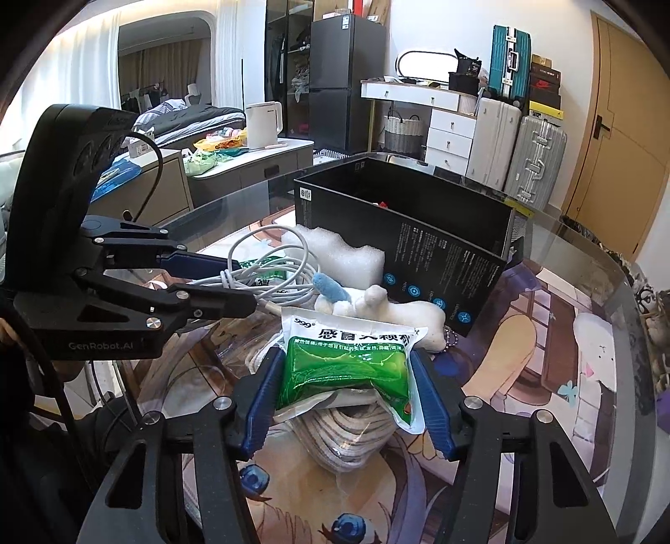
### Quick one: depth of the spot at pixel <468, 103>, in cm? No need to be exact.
Around 129 centimetres.

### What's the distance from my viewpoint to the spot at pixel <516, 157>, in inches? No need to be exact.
Around 50 inches.

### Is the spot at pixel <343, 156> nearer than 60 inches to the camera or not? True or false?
False.

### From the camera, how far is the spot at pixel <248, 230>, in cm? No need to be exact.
Around 28 centimetres.

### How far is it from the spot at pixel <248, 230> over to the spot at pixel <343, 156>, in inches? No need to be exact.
Around 82 inches.

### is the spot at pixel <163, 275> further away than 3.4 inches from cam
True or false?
True.

